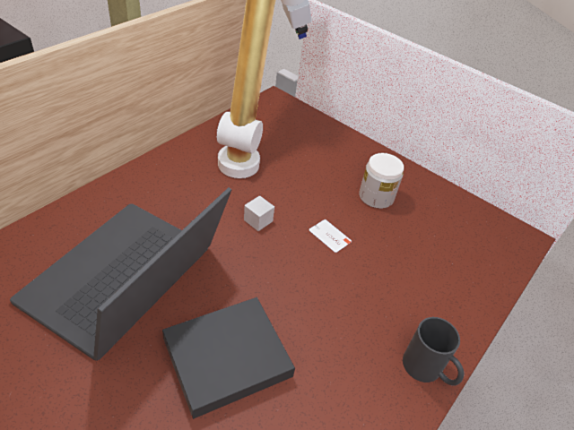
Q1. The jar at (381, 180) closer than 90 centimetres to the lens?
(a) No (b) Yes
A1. (a)

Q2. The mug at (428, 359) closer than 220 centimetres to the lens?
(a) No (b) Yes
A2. (b)

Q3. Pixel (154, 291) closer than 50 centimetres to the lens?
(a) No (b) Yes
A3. (a)

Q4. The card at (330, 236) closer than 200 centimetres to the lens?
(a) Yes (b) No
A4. (a)

